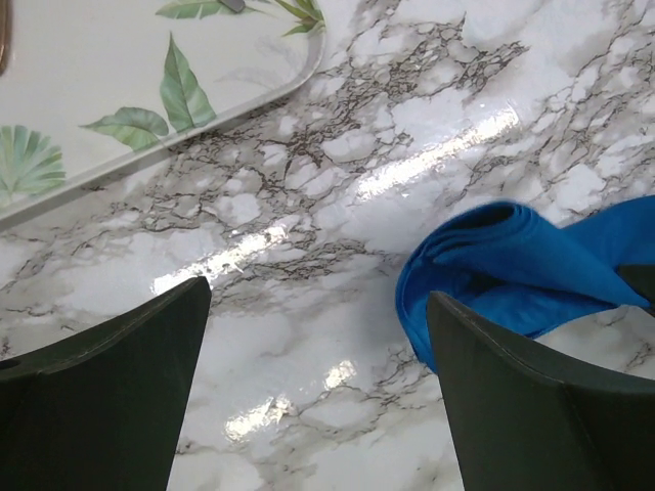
* **the spot at (392, 282) distance to camera (cm):** 30.1
* **depth reading for the spot at (350, 253) (cm):** 29.7
* **the spot at (603, 171) distance to camera (cm):** 32.1
* **lens-to-spot at (469, 184) distance (cm):** 30.8
